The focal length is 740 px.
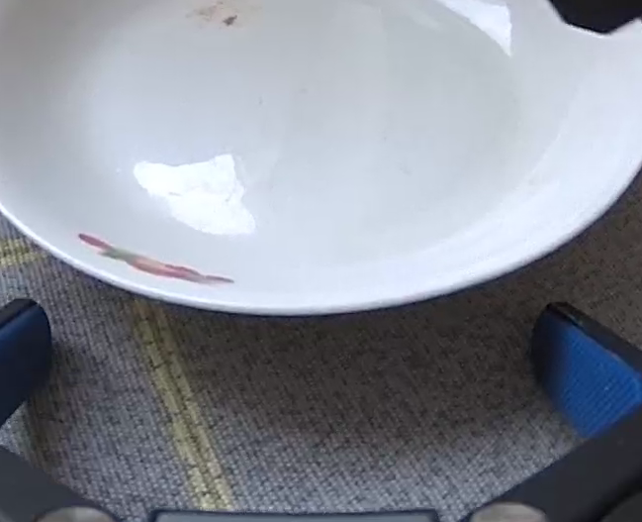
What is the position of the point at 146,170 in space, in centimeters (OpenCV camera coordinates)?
(-4.3, -2.2, 17.9)

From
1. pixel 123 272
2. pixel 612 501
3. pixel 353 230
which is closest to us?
pixel 612 501

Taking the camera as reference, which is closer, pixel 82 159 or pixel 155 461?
pixel 155 461

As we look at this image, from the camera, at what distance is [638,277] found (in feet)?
0.554

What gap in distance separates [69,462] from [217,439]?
0.098ft

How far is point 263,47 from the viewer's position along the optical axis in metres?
0.210

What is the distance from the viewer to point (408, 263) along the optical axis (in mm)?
156

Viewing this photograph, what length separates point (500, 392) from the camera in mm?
151

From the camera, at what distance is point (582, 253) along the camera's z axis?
173 millimetres

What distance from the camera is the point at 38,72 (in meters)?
0.182

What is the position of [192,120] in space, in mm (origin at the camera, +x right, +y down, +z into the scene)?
(-34, -37, 191)

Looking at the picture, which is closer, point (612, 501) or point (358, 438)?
point (612, 501)

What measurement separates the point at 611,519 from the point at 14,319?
10.4 cm

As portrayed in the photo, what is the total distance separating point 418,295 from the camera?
125 mm

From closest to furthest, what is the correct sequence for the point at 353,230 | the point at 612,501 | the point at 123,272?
the point at 612,501 < the point at 123,272 < the point at 353,230

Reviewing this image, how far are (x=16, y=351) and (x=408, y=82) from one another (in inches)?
5.13

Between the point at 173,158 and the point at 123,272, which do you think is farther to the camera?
the point at 173,158

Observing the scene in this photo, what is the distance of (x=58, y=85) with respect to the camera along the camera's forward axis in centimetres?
18.6

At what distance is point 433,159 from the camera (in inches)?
7.29

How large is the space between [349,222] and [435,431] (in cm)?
5.4

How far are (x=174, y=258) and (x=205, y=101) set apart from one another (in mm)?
58

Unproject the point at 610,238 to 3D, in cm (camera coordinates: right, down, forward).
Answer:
(7.3, -0.4, 17.7)

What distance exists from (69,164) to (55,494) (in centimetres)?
11.7
